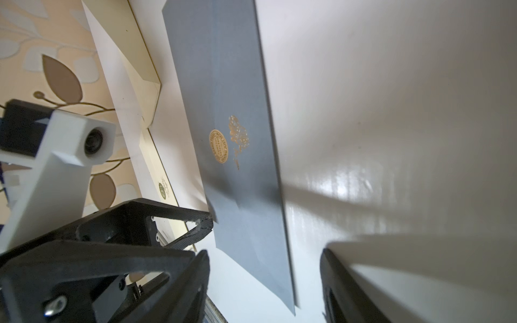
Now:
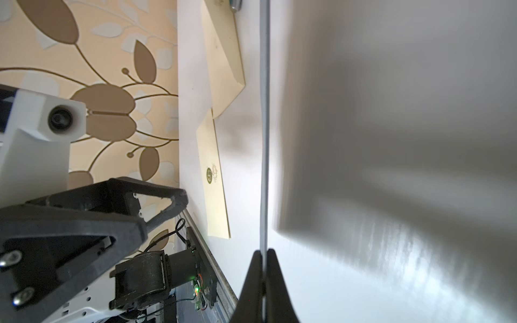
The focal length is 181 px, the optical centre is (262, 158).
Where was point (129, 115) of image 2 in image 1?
hidden
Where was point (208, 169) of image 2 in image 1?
[160, 184]
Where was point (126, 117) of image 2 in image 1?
hidden
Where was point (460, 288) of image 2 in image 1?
[385, 268]
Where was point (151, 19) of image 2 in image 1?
[54, 26]
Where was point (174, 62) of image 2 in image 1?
[100, 72]
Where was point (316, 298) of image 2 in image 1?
[276, 298]
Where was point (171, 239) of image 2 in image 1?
hidden
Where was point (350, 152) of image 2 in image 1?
[264, 140]
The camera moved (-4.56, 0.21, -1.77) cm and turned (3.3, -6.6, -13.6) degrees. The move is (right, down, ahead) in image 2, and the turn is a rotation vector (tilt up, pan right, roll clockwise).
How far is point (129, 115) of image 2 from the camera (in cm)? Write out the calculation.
Same point in image 1: hidden, so can't triangulate
Depth by eye ≈ 56.1 cm
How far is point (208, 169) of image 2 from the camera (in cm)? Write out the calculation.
Same point in image 1: (160, 184)
Lens distortion: small
Corrected for the turn = (160, 184) rotated by (-3.3, 6.6, 13.6) degrees = (181, 172)
Disparity in x = 181 − 208 = -27 px
Pixels from centre = 181 − 262 = -81 px
Depth = (focal length × move right − pixels from centre × move ahead) / disparity = (181 × (-4.56) − (-81) × (-1.77)) / (-27) = (-825.36 − 143.37) / (-27) = -968.73 / (-27) = 35.9 cm
